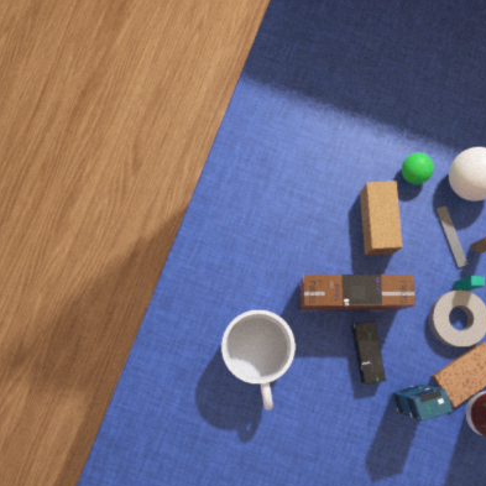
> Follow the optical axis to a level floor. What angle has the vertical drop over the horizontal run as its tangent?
About 78°.
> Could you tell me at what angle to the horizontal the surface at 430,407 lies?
About 0°.
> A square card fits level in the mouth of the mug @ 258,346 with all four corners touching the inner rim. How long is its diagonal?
About 7 cm.
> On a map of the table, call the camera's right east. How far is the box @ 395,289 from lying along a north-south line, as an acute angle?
About 85°.
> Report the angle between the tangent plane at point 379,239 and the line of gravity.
About 89°.
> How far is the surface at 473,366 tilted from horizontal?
About 0°.
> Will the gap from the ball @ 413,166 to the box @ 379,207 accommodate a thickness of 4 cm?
No.
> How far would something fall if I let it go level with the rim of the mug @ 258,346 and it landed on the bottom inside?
About 6 cm.
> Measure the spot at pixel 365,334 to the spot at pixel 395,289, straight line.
About 7 cm.
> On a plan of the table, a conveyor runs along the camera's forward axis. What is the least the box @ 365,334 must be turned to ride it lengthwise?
About 4°.
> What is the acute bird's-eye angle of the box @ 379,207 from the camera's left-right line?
About 87°.
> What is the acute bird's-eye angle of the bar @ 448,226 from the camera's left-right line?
About 72°.
